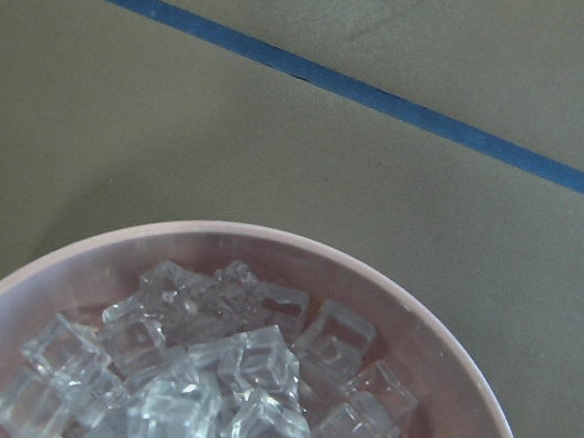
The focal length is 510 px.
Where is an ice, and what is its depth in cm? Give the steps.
Position in the image: (28, 410)
Endpoints: (5, 390), (59, 432)
Size in pixels = √((59 - 5)² + (432 - 390)²) = 68 px
Physical size ≈ 2.7 cm
Distance from the camera = focal length × physical size / size in pixels = 510 × 2.7 / 68 = 20.2 cm
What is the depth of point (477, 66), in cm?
25.0
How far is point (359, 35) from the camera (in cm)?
24.9
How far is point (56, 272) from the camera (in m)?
0.156
